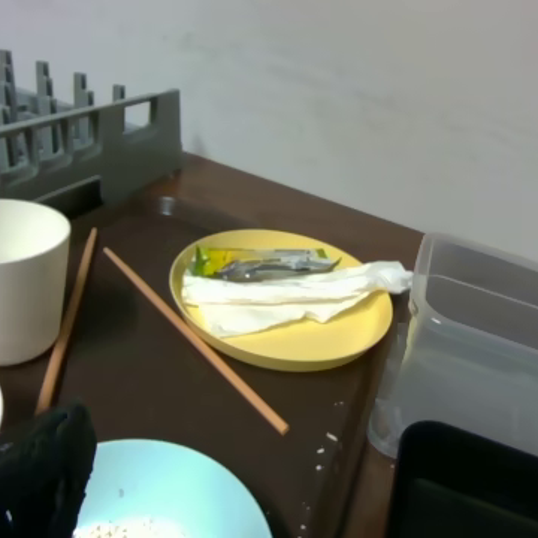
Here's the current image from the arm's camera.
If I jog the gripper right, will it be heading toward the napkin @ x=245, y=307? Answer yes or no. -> no
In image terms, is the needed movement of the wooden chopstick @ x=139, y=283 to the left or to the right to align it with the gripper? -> right
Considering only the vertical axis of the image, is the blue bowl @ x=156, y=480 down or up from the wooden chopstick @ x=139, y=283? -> down
